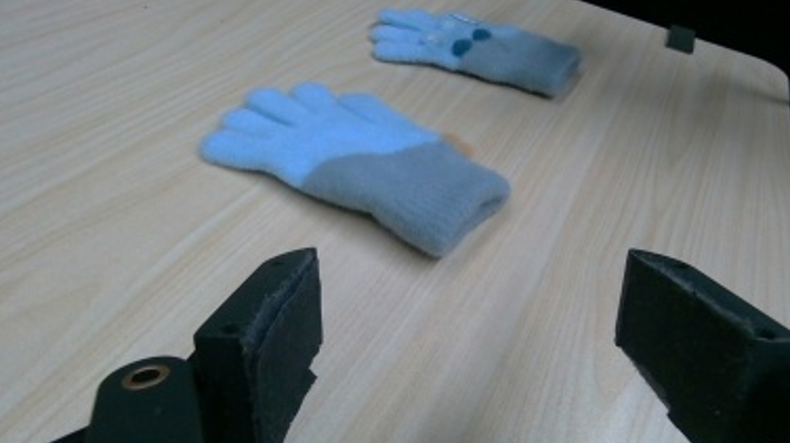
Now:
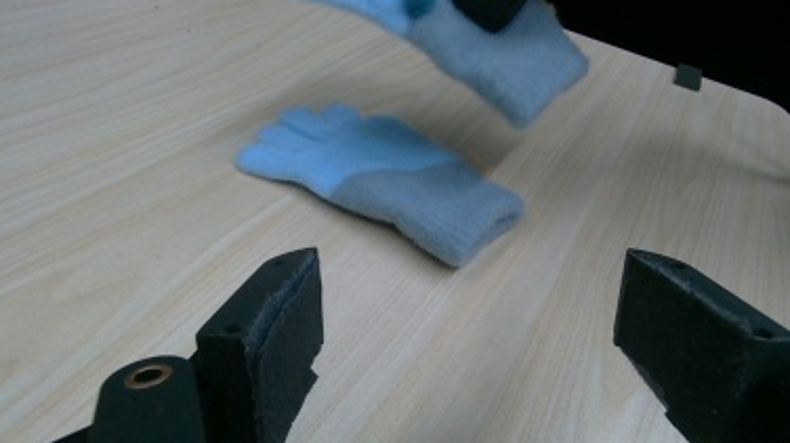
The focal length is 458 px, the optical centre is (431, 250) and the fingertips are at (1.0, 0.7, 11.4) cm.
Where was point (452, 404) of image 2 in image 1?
[437, 405]
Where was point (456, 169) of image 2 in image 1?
[437, 149]
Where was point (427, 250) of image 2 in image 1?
[406, 241]
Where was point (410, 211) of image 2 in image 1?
[388, 198]
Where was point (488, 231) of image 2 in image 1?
[471, 217]
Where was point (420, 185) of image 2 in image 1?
[397, 169]
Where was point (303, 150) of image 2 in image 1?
[272, 135]
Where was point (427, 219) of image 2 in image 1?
[406, 207]
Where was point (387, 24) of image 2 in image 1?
out of view
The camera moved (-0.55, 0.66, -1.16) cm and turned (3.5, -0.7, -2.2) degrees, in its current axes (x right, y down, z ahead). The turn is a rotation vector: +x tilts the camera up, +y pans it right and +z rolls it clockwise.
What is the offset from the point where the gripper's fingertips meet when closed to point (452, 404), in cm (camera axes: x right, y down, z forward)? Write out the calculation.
In image 1: (437, 405)
Lens distortion: small
Without the rotation = (437, 405) rotated by (-3.5, 0.7, 2.2) degrees = (436, 437)
Shift in y = 437 − 404 = 33 px
Pixels from centre = 437 − 250 = 187 px
Depth = (focal length × move down − pixels from centre × move ahead) / shift = (458 × 0.66 − 187 × (-1.16)) / 33 = (302.28 − (-216.92)) / 33 = 519.2 / 33 = 15.7 cm
Right of the camera = (x − centre x) × depth / focal length = (452 − 431) × 15.7 / 458 = 0.7 cm
Down from the camera = (y − centre y) × depth / focal length = (404 − 250) × 15.7 / 458 = 5.3 cm
From the fingertips = (right, down, depth) − fingertips = (0.7, 5.3, 15.7) − (1.0, 0.7, 11.4) = (-0.3, 4.6, 4.3) cm
Between the fingers? no
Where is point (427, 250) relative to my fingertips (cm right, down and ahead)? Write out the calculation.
In image 1: (406, 241)
Lens distortion: small
Without the rotation = (406, 241) rotated by (-3.5, 0.7, 2.2) degrees = (411, 268)
Shift in y = 268 − 250 = 18 px
Pixels from centre = 268 − 250 = 18 px
Depth = (focal length × move down − pixels from centre × move ahead) / shift = (458 × 0.66 − 18 × (-1.16)) / 18 = (302.28 − (-20.88)) / 18 = 323.16 / 18 = 18.0 cm
Right of the camera = (x − centre x) × depth / focal length = (427 − 431) × 18.0 / 458 = -0.2 cm
Down from the camera = (y − centre y) × depth / focal length = (250 − 250) × 18.0 / 458 = 0.0 cm
From the fingertips = (right, down, depth) − fingertips = (-0.2, 0.0, 18.0) − (1.0, 0.7, 11.4) = (-1.2, -0.7, 6.6) cm
Between the fingers? no
